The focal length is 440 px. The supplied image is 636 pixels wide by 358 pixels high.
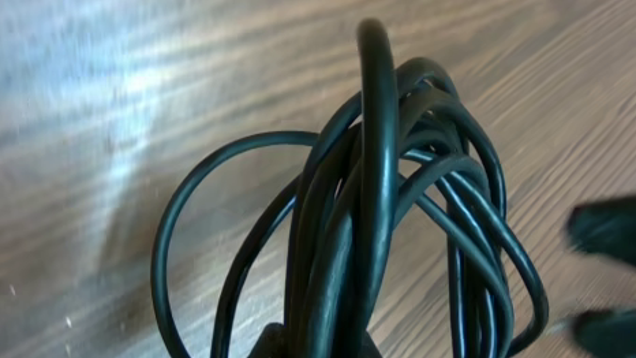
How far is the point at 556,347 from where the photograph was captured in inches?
13.34

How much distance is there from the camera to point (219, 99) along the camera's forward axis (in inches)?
7.78

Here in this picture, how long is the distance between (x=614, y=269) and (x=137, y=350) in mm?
391

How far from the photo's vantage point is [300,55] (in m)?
0.218

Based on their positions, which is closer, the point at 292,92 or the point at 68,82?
the point at 68,82

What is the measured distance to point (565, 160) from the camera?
0.337 meters

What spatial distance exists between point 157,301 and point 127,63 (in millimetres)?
96

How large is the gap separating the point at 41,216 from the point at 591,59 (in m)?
0.388

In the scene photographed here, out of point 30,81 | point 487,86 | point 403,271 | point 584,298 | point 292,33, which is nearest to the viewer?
point 30,81

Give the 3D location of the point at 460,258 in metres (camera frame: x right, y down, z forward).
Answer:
(0.044, 0.025, 0.136)

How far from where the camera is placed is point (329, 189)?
8.5 centimetres

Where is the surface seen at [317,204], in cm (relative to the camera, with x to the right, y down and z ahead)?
(0.0, 0.5, 8.4)

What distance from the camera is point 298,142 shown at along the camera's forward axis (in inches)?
8.42

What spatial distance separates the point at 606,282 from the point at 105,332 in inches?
15.36

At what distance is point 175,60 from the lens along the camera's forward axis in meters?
0.188

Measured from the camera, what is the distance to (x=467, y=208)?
4.97 inches

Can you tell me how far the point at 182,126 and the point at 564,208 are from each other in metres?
0.293

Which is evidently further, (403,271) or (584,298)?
(584,298)

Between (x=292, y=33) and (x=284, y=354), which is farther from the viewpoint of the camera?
(x=292, y=33)

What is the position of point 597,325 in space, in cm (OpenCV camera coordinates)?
(7.6, 4.0, 11.8)

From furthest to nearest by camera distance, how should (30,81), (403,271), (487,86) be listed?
(487,86) > (403,271) > (30,81)

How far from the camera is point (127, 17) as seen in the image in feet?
0.583

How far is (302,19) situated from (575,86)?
9.48 inches
